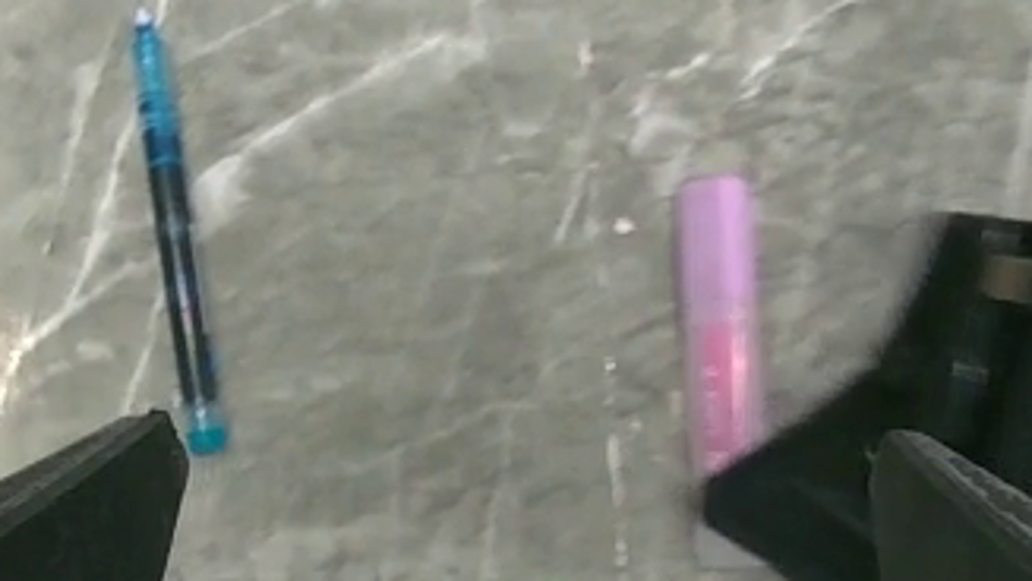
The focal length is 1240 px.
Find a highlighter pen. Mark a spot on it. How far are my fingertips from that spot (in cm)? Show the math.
Where the fingertips would meet: at (524, 455), depth ≈ 14.9 cm
Highlighter pen: at (153, 77), depth ≈ 32.9 cm
Forward = object depth - fingertip depth = 32.9 - 14.9 = 18.0 cm
Right of the fingertips ≈ -10.6 cm
Down from the fingertips ≈ -7.9 cm
Total distance = √(forward² + right² + down²) = √(18.0² + (-10.6)² + (-7.9)²) = 22.3 cm
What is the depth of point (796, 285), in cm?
40.4
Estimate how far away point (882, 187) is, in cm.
42.6
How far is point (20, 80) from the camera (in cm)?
32.1
